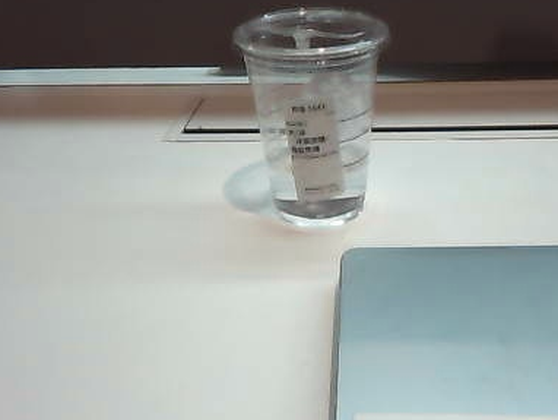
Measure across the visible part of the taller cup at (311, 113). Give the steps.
Real span ≈ 13.9 cm
Opposite edges: (311, 8), (311, 226)
Apparent span = 226 - 8 = 218 px
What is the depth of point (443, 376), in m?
0.292
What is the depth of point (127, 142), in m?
0.580
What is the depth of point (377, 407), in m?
0.278
